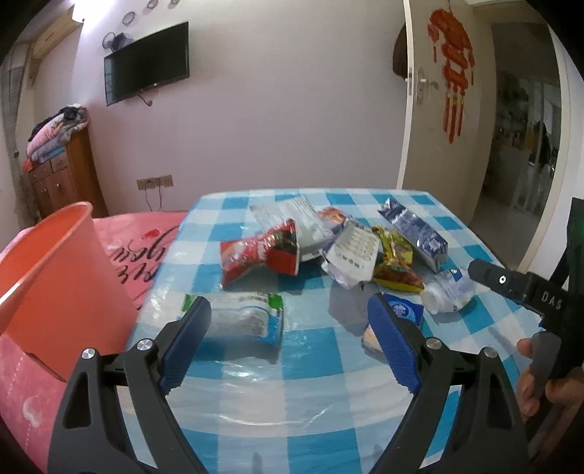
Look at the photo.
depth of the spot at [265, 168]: 1.44 m.
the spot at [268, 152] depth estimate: 1.38 m.
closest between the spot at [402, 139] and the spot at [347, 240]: The spot at [347, 240].
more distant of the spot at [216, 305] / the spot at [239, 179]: The spot at [239, 179].
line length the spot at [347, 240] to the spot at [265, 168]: 1.28 m.
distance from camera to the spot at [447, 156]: 1.04 m.
